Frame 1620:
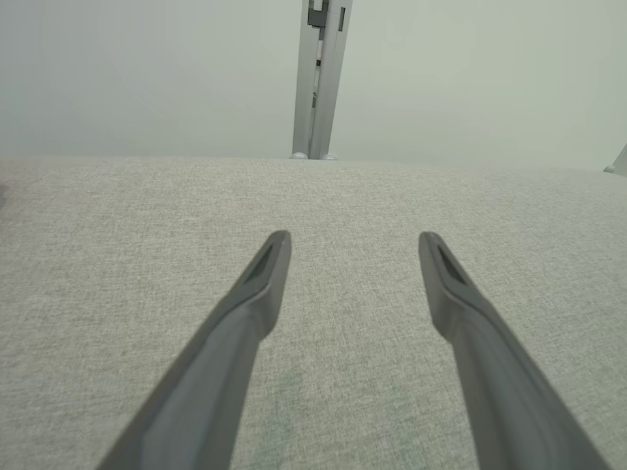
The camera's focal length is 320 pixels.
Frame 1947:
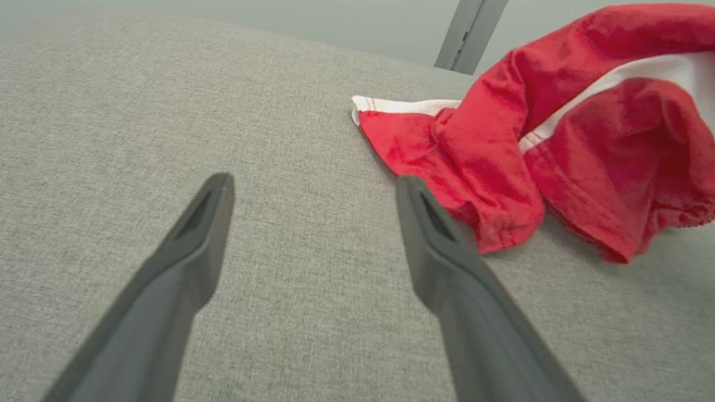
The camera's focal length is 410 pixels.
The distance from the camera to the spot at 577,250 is 26.0cm.
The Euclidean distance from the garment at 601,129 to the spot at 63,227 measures 29.8cm.
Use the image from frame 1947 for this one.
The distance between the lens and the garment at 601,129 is 24.7cm.
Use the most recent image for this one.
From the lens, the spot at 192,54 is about 33.1cm away.
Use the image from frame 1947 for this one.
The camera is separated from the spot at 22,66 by 26.8cm.
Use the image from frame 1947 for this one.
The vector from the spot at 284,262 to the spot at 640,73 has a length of 22.6cm.
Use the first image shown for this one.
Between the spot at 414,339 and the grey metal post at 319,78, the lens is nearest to the spot at 414,339.
